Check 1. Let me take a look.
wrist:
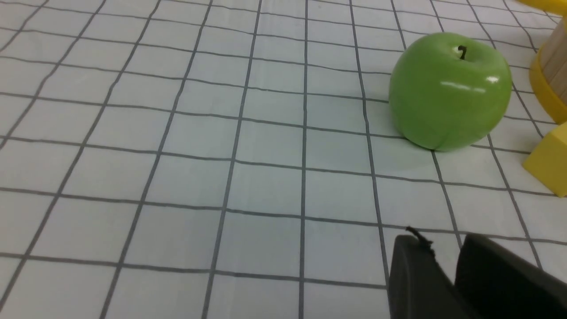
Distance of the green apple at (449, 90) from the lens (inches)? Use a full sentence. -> From the lens, the green apple at (449, 90) is about 9.9in away.
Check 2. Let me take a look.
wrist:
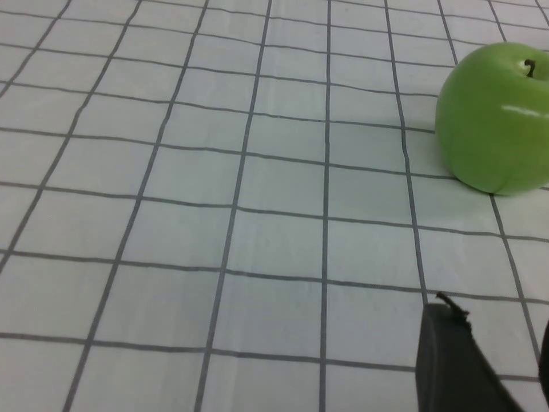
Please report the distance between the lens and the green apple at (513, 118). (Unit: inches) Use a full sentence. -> The distance from the camera to the green apple at (513, 118) comes out to 9.7in.
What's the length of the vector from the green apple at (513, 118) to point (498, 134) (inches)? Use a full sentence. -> The straight-line distance between the green apple at (513, 118) and point (498, 134) is 0.4in.
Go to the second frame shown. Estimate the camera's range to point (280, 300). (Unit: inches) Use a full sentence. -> Looking through the camera, point (280, 300) is about 9.3in away.
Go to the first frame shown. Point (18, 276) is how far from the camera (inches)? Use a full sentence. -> Point (18, 276) sits 8.0in from the camera.
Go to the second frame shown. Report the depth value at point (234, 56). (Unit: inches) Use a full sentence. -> Along the camera's viewing axis, point (234, 56) is 14.3in out.
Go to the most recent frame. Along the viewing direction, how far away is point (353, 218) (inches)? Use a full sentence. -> The image puts point (353, 218) at a depth of 10.7in.
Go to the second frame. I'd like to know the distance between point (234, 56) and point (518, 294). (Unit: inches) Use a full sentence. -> The straight-line distance between point (234, 56) and point (518, 294) is 9.4in.
